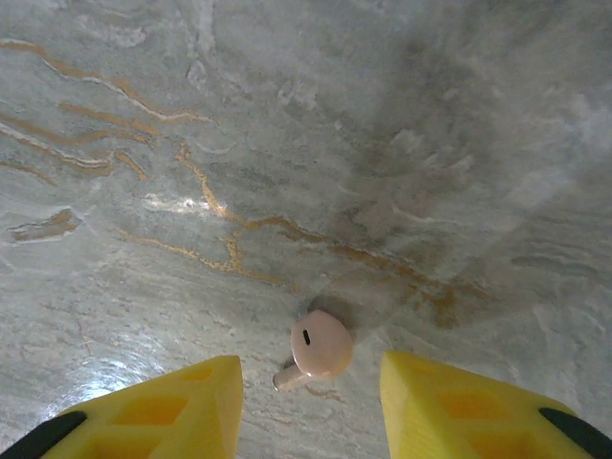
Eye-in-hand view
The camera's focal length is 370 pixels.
<question>Judge whether pixel (584,161) lies more than 16 cm away from the camera.</question>
<answer>No</answer>
<question>Determine the distance from pixel (270,360) to pixel (163,26). Use cm. Reply in plain English.</question>
<answer>My estimate is 8.7 cm.</answer>
<question>How far back from the lens is pixel (337,211)? Use cm. Reply in plain English.</question>
<answer>Maybe 8.1 cm.</answer>
<question>Distance of pixel (163,26) from camera < 10 cm?</question>
<answer>Yes</answer>
<question>Checking: how far is pixel (448,337) from my camera right now? Use cm. Reply in plain English.</question>
<answer>About 9.3 cm.</answer>
<question>From the camera's point of view, is pixel (56,259) or pixel (443,205) farther away? Reply in plain English.</question>
<answer>The farther one is pixel (56,259).</answer>
